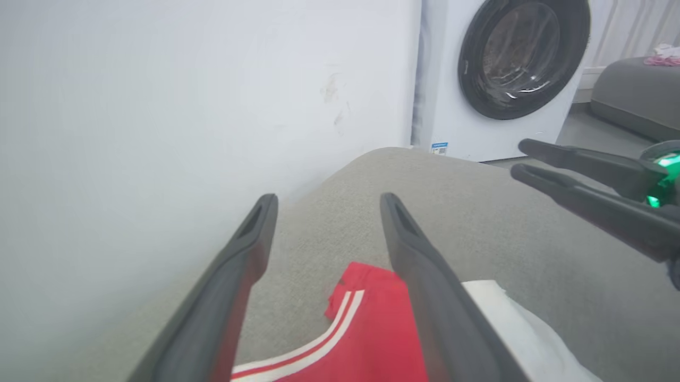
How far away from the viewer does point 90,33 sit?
1.001 feet

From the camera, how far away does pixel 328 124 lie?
0.699 metres

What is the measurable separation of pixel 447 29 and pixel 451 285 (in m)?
0.870

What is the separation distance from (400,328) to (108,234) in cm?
43.5

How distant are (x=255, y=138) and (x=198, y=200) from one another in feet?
0.541

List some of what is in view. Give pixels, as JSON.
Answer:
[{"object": "washing machine", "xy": [504, 79]}]

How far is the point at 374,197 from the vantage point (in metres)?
0.449

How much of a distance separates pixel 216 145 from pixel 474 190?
0.474 metres

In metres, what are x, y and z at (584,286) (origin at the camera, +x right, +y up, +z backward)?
(0.279, -0.119, -0.280)

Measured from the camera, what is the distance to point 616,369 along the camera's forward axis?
0.679ft

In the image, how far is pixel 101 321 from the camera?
0.396 metres

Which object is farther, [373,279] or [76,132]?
[76,132]

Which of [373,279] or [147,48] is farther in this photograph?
[147,48]

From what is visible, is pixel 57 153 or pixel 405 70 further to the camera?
pixel 405 70

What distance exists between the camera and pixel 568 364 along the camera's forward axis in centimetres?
18.4

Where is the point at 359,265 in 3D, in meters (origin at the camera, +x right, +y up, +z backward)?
(0.023, -0.094, -0.296)

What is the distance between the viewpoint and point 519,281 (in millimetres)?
288

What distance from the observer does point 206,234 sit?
50.8 centimetres
